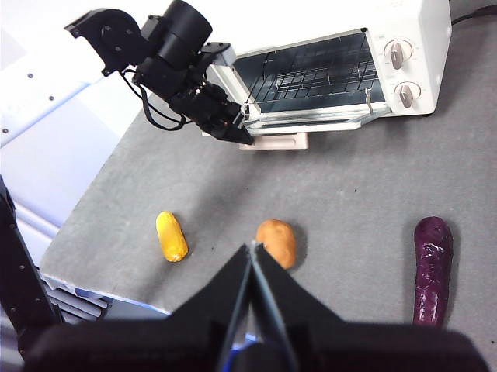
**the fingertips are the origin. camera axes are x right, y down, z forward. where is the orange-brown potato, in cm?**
3.1, 4.7, 39.5

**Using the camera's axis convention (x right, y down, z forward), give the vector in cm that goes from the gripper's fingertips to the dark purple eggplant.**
21.8, 3.3, 29.8

